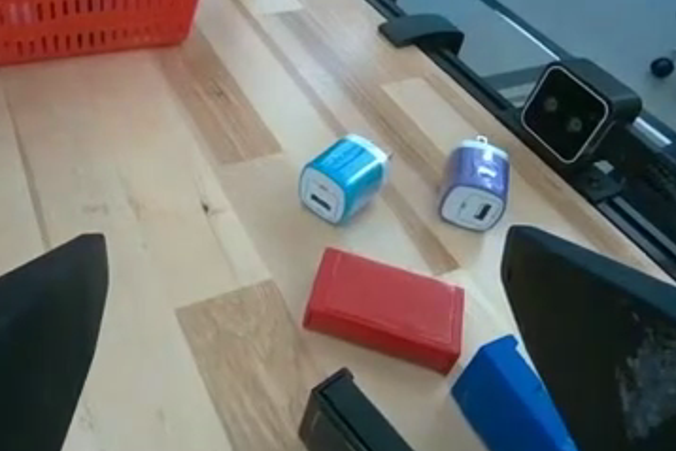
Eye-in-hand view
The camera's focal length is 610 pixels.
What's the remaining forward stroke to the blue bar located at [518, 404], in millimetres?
Approx. 69 millimetres

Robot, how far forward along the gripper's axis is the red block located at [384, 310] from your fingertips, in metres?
Approx. 0.114 metres

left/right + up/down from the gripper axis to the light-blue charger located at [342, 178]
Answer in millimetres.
Right 29 millimetres, then down 57 millimetres

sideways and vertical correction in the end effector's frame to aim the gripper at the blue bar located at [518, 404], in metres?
Right 0.079 metres, then down 0.099 metres

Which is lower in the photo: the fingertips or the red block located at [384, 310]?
The red block located at [384, 310]

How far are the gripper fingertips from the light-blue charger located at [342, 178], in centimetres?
Approx. 18.0 centimetres

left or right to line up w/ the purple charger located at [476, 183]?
Right

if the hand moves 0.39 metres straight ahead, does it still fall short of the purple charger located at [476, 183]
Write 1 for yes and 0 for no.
0

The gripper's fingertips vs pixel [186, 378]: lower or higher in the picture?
Higher

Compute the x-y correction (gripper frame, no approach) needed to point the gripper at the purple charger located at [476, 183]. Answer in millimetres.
Right 94 millimetres, then down 61 millimetres

